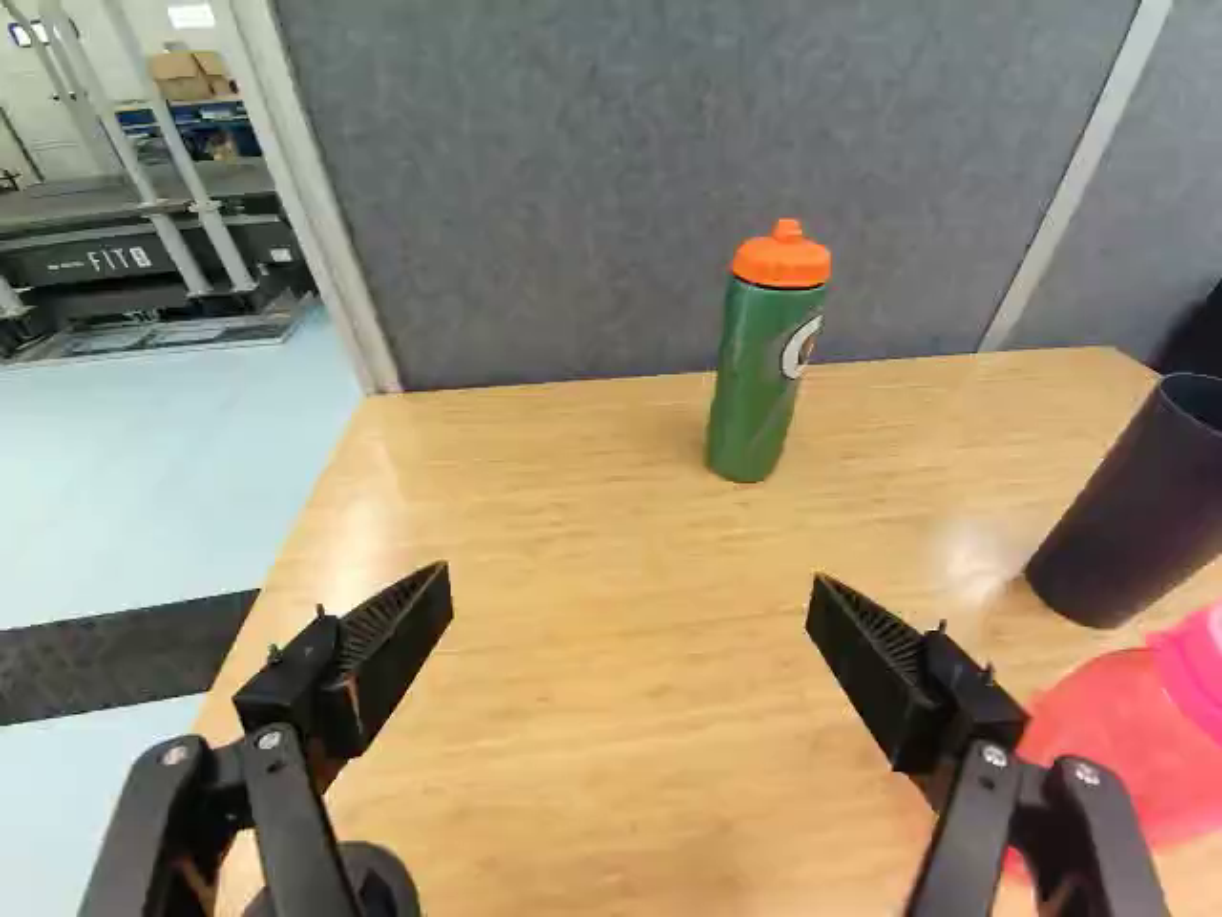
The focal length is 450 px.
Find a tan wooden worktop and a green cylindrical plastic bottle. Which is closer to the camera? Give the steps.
Tan wooden worktop: at (592, 686), depth ≈ 29.6 cm
Green cylindrical plastic bottle: at (757, 381), depth ≈ 36.6 cm
Compare the depths: 29.6 < 36.6
Answer: tan wooden worktop
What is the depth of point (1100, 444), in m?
0.493
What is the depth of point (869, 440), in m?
0.496
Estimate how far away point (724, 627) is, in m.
0.329
